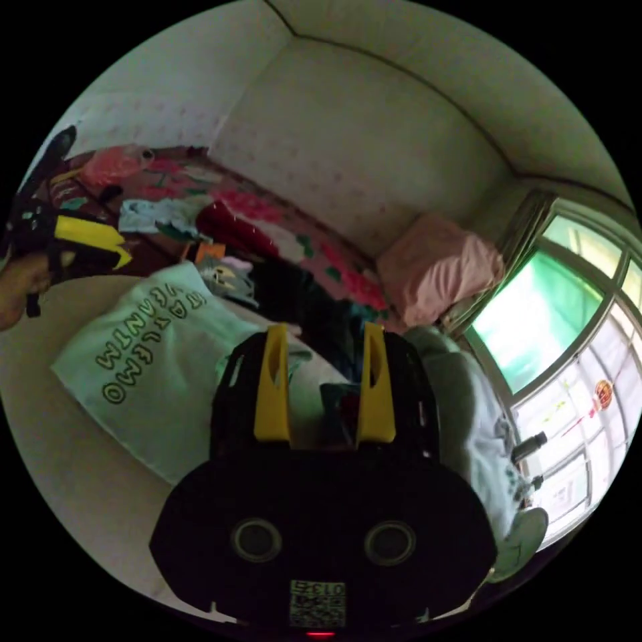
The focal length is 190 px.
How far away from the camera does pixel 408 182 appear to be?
1.275m

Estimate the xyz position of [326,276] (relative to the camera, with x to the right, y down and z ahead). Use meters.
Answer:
(0.018, -0.244, 0.902)

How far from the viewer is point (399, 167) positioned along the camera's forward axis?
1212 millimetres

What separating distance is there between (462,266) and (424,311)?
1.244 ft

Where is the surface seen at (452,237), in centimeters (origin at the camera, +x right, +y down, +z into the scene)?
(85.9, -58.3, 98.3)

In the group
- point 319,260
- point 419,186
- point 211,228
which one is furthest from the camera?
point 419,186

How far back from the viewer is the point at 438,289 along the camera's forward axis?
3.423 ft

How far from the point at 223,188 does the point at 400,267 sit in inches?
54.97

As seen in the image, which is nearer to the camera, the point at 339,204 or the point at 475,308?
the point at 475,308

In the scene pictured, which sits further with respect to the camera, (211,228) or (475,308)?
(475,308)

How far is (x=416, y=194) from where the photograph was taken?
1326 millimetres

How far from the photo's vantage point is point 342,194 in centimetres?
147.4

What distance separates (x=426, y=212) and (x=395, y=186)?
375 mm

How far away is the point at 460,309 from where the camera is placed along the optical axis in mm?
1046

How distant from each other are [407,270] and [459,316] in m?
0.479

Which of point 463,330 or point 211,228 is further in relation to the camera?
point 463,330

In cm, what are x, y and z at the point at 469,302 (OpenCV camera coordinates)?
(97.5, -15.6, 101.6)

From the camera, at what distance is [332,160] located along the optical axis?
1.308m

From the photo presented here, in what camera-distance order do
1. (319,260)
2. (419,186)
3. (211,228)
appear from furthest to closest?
1. (419,186)
2. (319,260)
3. (211,228)

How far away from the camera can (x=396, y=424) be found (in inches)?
2.41

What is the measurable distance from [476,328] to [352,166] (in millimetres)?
1702

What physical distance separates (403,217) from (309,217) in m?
0.879

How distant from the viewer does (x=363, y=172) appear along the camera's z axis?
51.88 inches
